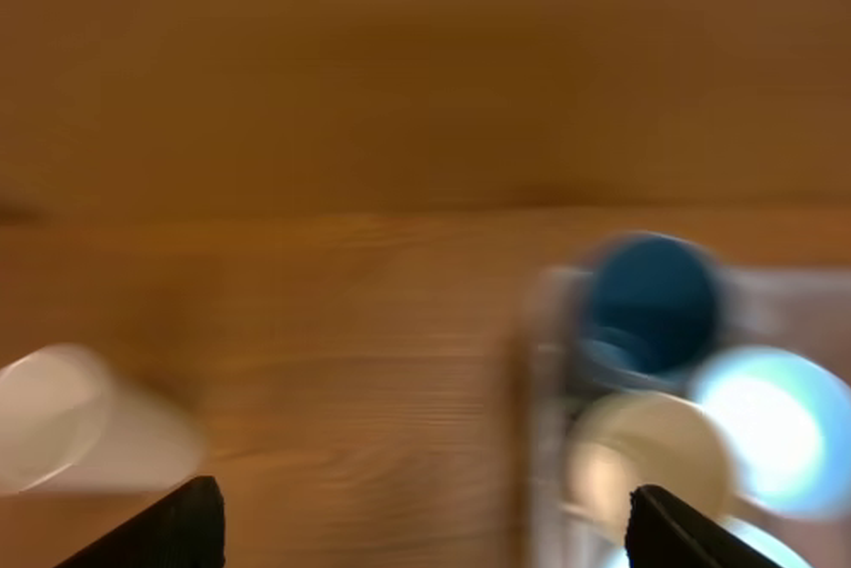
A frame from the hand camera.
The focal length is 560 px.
What lateral correction lines the TCP up with the dark blue cup at pixel [643, 274]?
[A] right 12.9 cm [B] left 12.9 cm
A
How far is it, along the gripper's heading, from the fingertips to the dark blue cup at pixel [643, 274]?
[A] 40.6 cm [B] 24.3 cm
B
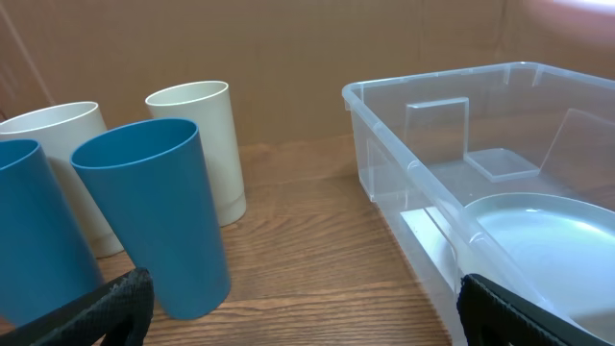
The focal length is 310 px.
What lateral correction lines the TCP up with the blue cup at pixel [137, 163]?
[A] right 10.9 cm [B] left 10.9 cm
B
How far is it, along the gripper's heading, from the fingertips to the blue cup at pixel [137, 163]?
[A] 7.3 cm [B] 4.8 cm [C] 3.2 cm [D] 11.1 cm
D
